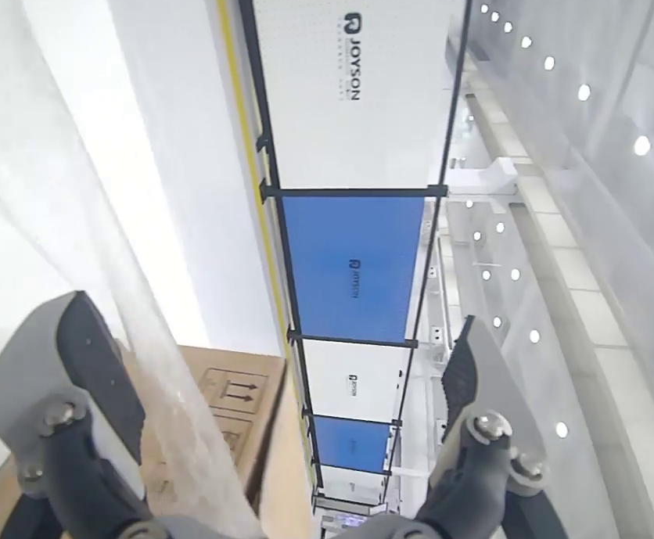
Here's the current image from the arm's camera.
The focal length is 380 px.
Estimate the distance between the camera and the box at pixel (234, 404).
About 24 cm.
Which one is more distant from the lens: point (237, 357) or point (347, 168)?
Point (347, 168).
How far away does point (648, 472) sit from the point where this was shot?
About 440 cm.
